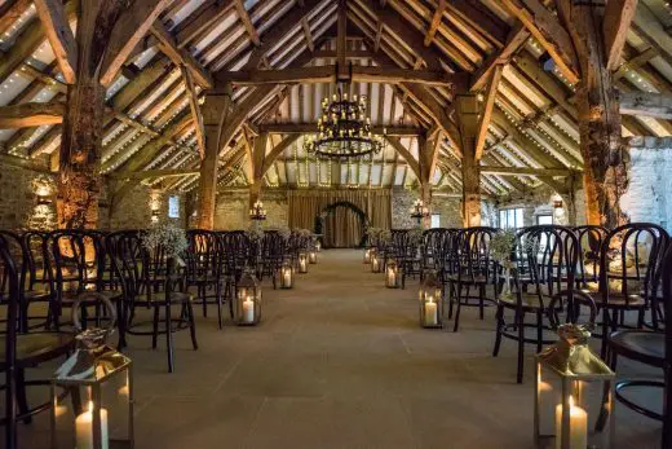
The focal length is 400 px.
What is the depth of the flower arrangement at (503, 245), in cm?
326.2
